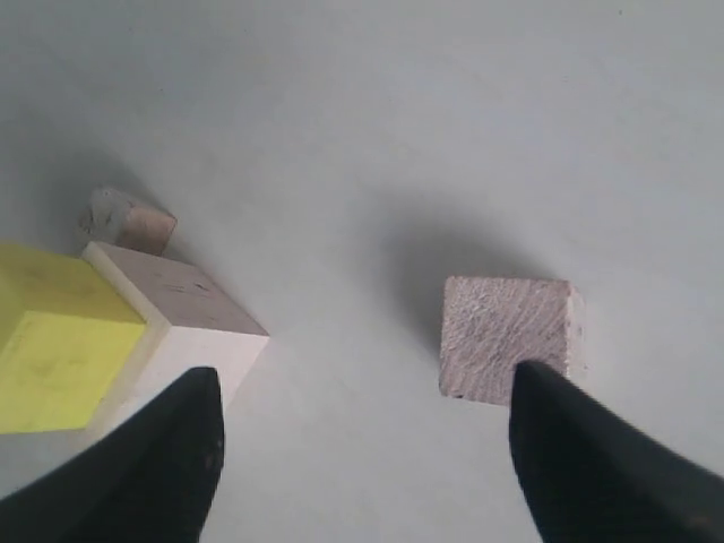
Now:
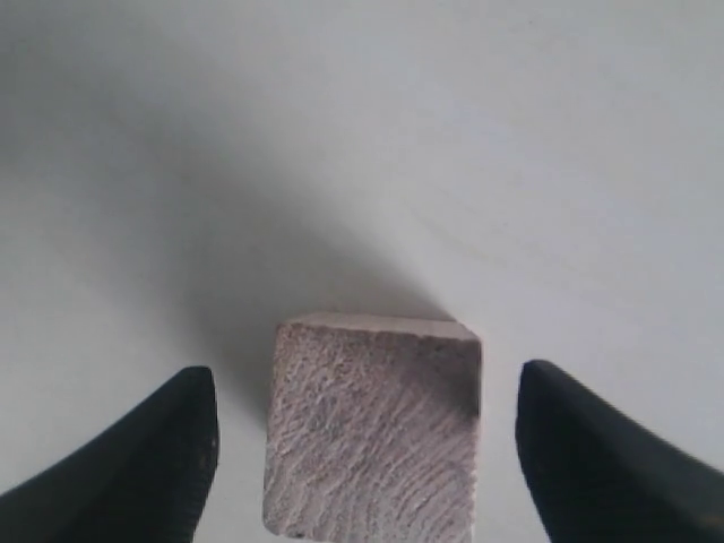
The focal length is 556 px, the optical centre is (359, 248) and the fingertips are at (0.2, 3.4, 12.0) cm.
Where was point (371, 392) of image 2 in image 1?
[501, 313]
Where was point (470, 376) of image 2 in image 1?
[563, 302]
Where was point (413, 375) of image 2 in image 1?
[527, 302]
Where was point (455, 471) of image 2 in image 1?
[554, 359]
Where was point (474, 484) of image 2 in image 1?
[567, 368]
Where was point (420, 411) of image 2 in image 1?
[531, 323]
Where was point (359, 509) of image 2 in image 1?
[495, 382]
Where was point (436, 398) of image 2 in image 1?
[541, 316]
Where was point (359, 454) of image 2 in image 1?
[494, 349]
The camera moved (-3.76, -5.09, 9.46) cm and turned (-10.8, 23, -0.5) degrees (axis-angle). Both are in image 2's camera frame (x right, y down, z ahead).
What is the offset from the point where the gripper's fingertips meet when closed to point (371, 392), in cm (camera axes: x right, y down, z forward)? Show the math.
Match in image 1: (501, 313)
Lens distortion: small
With the camera's turn undone = (501, 313) rotated by (10.8, -23, 0.5) degrees = (273, 206)
Shift in y = 206 - 392 = -186 px
Pixels from centre = 206 - 248 = -42 px
Depth = (focal length * move down - pixels from centre * move ahead) / shift = (556 * (-5.09) - (-42) * 9.46) / (-186) = (-2830.04 - (-397.32)) / (-186) = -2432.72 / (-186) = 13.1 cm
Right of the camera = (x - centre x) * depth / focal length = (371 - 359) * 13.1 / 556 = 0.3 cm
Down from the camera = (y - centre y) * depth / focal length = (392 - 248) * 13.1 / 556 = 3.4 cm
Offset = (right, down, depth) - fingertips = (0.3, 3.4, 13.1) - (0.2, 3.4, 12.0) = (0.1, 0.0, 1.1) cm
Between the fingers? maybe
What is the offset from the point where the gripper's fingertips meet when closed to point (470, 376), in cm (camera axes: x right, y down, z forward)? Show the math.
Match in image 1: (563, 302)
Lens distortion: small
With the camera's turn undone = (563, 302) rotated by (10.8, -23, 0.5) degrees = (331, 196)
Shift in y = 196 - 376 = -180 px
Pixels from centre = 196 - 248 = -52 px
Depth = (focal length * move down - pixels from centre * move ahead) / shift = (556 * (-5.09) - (-52) * 9.46) / (-180) = (-2830.04 - (-491.92)) / (-180) = -2338.12 / (-180) = 13.0 cm
Right of the camera = (x - centre x) * depth / focal length = (470 - 359) * 13.0 / 556 = 2.6 cm
Down from the camera = (y - centre y) * depth / focal length = (376 - 248) * 13.0 / 556 = 3.0 cm
Offset = (right, down, depth) - fingertips = (2.6, 3.0, 13.0) - (0.2, 3.4, 12.0) = (2.4, -0.4, 1.0) cm
Between the fingers? maybe
